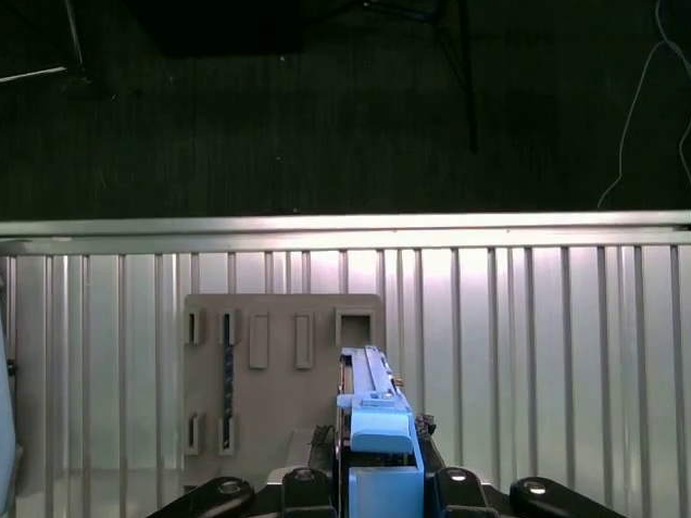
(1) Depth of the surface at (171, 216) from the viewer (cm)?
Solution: 128 centimetres
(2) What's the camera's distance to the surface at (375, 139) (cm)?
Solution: 128 centimetres
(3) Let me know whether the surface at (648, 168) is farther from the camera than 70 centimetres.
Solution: yep
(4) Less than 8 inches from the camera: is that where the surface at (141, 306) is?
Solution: nope
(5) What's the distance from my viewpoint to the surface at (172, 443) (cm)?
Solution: 45 centimetres
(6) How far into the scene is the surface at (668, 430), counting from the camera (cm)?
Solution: 45 centimetres
